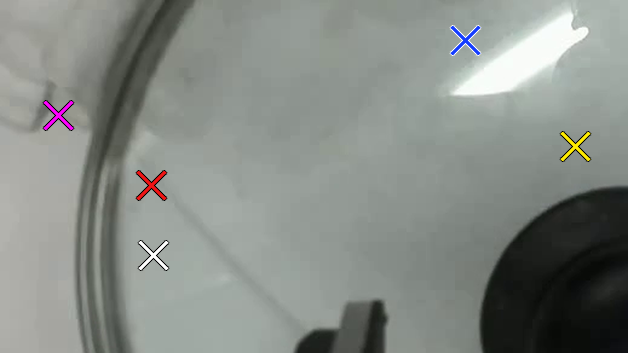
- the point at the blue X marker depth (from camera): 21.4cm.
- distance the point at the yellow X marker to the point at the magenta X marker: 12.8cm.
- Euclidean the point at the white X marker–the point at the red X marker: 1.8cm.
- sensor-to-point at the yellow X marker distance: 21.4cm.
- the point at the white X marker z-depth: 23.4cm.
